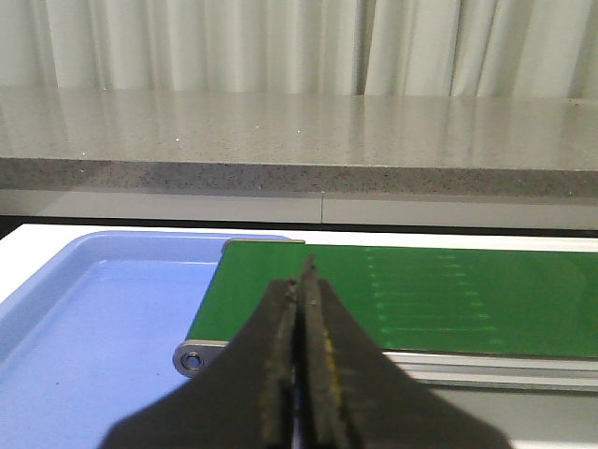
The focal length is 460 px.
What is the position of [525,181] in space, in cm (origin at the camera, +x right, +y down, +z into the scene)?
(28.9, -2.8, 59.2)

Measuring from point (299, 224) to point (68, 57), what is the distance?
819mm

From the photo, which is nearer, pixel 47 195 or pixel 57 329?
pixel 57 329

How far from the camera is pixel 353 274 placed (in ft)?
1.30

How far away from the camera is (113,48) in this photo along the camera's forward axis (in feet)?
3.58

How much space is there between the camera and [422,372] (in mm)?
303

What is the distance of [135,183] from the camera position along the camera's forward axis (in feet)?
2.03

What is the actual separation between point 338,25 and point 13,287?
34.01 inches

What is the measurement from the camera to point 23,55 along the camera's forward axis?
43.96 inches

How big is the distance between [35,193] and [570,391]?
652mm

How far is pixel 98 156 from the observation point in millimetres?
618

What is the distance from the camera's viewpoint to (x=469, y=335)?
1.050 feet

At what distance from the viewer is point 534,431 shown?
0.33 m

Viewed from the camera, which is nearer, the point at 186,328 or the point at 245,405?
the point at 245,405

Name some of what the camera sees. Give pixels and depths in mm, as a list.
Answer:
- blue tray (94,327): 423 mm

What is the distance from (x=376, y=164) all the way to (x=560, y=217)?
0.26 metres

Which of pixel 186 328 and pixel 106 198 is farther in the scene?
pixel 106 198

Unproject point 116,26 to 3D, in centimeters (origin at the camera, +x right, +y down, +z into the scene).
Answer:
(-42.9, -41.3, 107.9)
